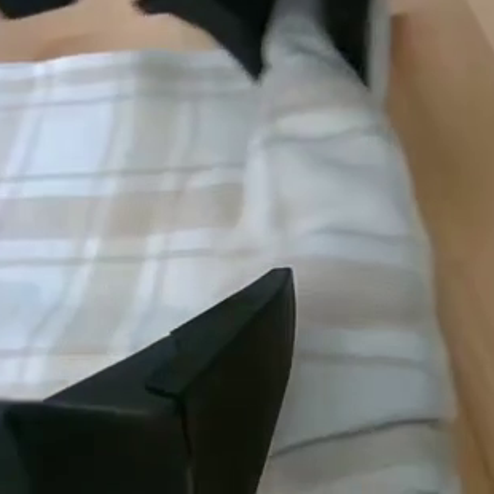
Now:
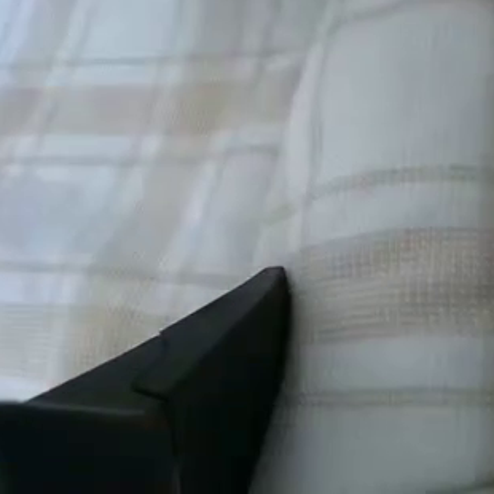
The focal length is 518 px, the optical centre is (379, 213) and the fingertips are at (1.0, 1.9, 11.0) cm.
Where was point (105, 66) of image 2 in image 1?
[48, 180]
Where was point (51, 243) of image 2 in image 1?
[12, 332]
